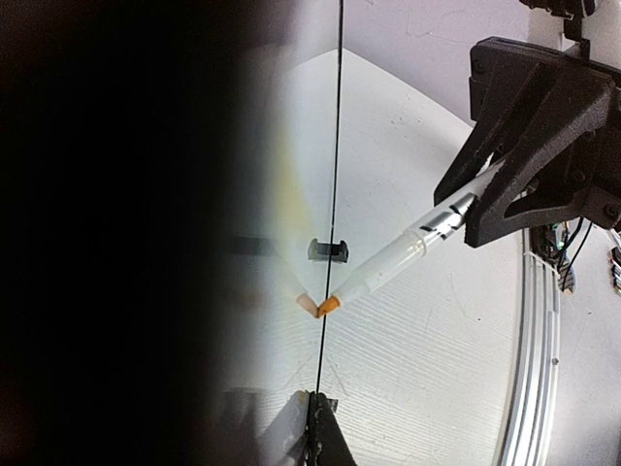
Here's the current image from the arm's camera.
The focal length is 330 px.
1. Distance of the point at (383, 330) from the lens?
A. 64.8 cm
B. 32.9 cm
B.
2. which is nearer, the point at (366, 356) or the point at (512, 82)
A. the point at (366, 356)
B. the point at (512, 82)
B.
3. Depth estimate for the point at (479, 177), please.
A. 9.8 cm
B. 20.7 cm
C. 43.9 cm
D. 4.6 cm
A.
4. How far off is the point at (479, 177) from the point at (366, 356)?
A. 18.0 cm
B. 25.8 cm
B.
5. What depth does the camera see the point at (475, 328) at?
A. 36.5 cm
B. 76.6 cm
A.
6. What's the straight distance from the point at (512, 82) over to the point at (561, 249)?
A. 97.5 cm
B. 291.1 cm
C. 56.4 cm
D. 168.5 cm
C.
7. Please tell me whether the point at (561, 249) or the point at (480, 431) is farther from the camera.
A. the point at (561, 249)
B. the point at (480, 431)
A.
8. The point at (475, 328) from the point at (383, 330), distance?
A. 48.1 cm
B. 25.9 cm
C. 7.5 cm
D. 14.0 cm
D.
